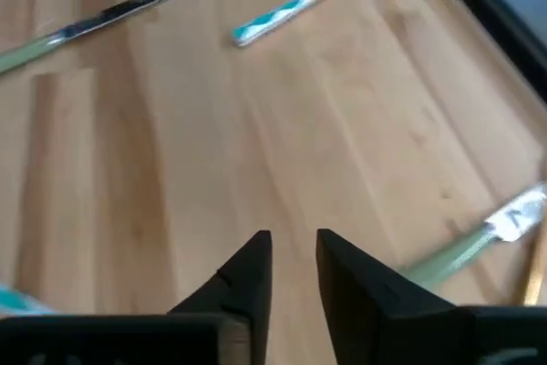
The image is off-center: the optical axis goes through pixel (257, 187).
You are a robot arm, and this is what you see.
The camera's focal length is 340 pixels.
Operator: from the fingertips to the silver blade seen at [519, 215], what's the x, y, z offset in inches? axes are x right, y up, z forward.
Robot: [6.6, -0.1, 4.7]
Operator: Using camera axes x right, y up, z forward, what displacement in inches would take the gripper's fingertips to the green handle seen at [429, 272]?
Robot: [3.5, -1.3, 3.5]
